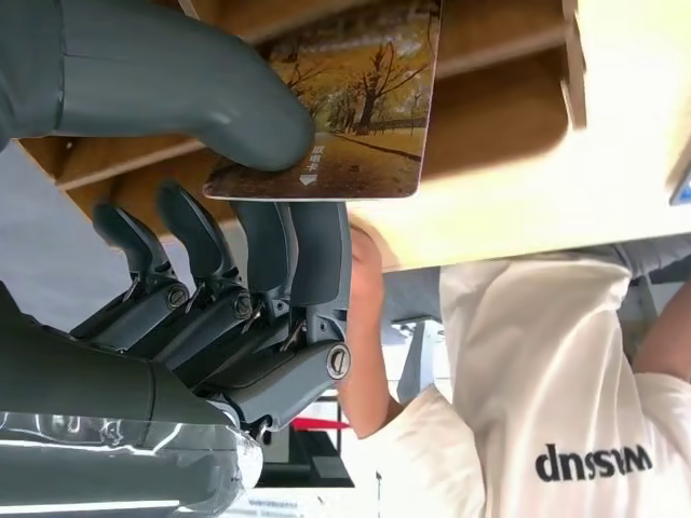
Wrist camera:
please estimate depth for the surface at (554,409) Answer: about 55.1 centimetres
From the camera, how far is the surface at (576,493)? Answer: about 52.0 centimetres
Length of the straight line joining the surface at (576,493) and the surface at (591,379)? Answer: about 12.5 centimetres
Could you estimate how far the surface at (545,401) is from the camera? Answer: about 55.4 centimetres
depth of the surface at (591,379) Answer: about 56.3 centimetres
